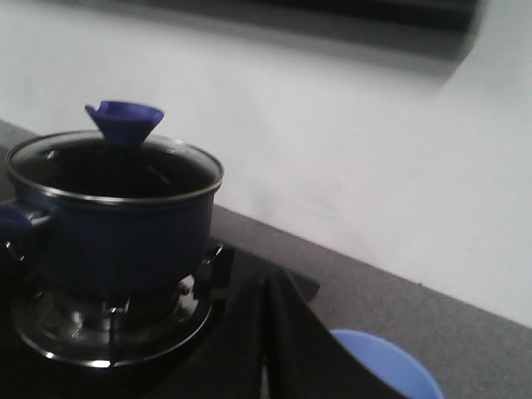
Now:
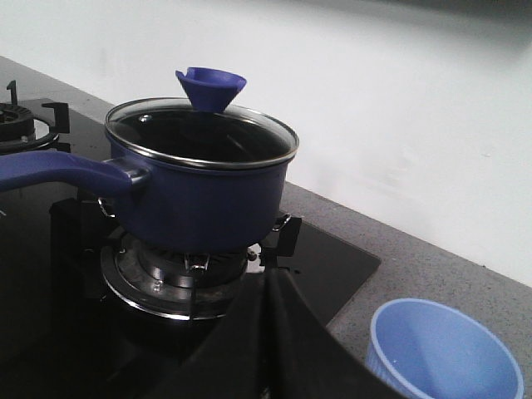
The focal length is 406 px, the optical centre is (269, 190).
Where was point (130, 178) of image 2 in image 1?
[31, 220]
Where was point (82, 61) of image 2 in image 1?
[7, 92]
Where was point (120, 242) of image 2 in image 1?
[35, 285]
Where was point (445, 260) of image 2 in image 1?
[382, 280]
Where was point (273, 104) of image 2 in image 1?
[209, 131]
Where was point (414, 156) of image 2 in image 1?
[347, 179]
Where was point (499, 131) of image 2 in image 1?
[423, 152]
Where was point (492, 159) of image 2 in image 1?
[418, 179]
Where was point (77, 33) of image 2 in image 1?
[1, 63]
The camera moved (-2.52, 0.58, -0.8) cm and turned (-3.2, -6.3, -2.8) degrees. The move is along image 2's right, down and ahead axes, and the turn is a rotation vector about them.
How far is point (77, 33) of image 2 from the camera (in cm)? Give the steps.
In image 1: (1, 63)
Lens distortion: small
Without the rotation = (1, 63) rotated by (3.2, 6.3, 2.8) degrees = (63, 35)
Parallax in x = 63 - 77 = -14 px
Pixels from centre = 63 - 269 = -206 px
Depth = (focal length * move right - pixels from centre * move ahead) / parallax = (406 * (-2.52) - (-206) * (-0.8)) / (-14) = (-1023.12 - 164.8) / (-14) = -1187.92 / (-14) = 84.9 cm
